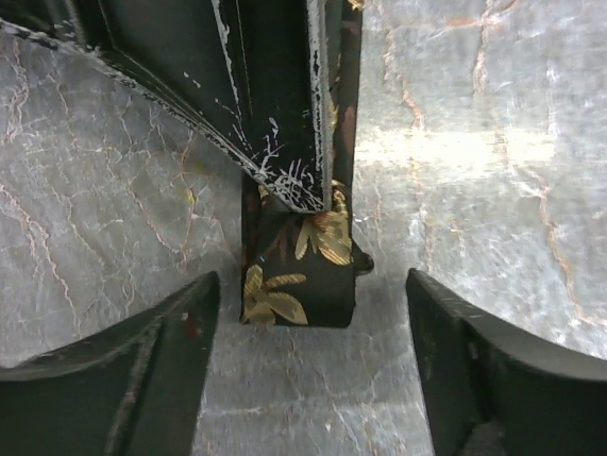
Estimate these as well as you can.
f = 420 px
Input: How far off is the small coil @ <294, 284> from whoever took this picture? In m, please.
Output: The depth is 0.134 meters.
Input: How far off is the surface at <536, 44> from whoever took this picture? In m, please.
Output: The depth is 0.158 meters.
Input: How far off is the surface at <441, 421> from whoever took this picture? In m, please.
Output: The depth is 0.107 meters.
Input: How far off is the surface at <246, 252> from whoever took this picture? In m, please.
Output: The depth is 0.157 meters.
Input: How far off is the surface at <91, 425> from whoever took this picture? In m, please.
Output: The depth is 0.067 meters.
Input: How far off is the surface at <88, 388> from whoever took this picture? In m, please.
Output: The depth is 0.066 meters.
